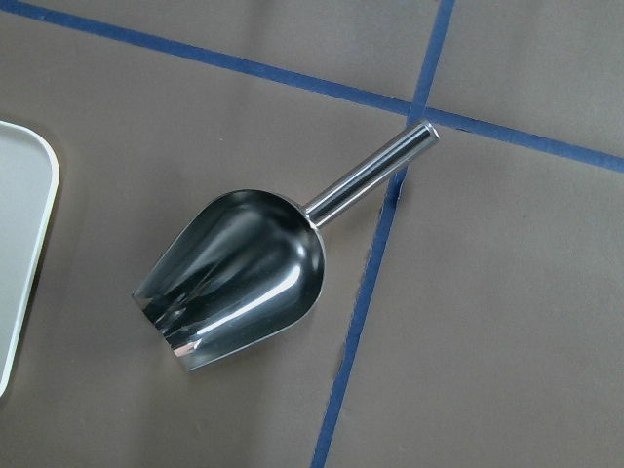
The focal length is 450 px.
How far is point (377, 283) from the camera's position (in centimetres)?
33.0

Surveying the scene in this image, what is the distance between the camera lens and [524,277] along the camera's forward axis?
0.326 m

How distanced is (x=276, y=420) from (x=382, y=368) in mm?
89

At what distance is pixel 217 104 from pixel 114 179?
0.095m

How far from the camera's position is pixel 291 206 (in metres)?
0.285

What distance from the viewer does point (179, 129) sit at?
0.333 metres

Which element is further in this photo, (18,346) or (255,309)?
(18,346)

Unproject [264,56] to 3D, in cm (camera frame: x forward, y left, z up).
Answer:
(32.9, 3.5, 12.9)

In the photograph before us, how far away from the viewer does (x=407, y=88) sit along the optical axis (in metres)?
0.325

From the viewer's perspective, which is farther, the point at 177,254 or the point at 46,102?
the point at 46,102

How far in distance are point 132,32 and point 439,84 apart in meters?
0.228

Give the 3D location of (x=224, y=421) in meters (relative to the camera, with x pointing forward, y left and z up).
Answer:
(0.338, 0.066, -0.142)

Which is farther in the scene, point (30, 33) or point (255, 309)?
point (30, 33)

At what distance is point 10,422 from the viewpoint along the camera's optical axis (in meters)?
0.345

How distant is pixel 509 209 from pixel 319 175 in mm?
139

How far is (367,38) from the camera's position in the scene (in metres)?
0.326

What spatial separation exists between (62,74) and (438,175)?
0.288 meters

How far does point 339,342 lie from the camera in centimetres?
33.3

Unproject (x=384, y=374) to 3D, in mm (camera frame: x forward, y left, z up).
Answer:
(332, -53, -105)

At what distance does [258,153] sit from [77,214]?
14.4 cm

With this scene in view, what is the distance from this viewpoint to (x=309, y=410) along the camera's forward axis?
1.100ft
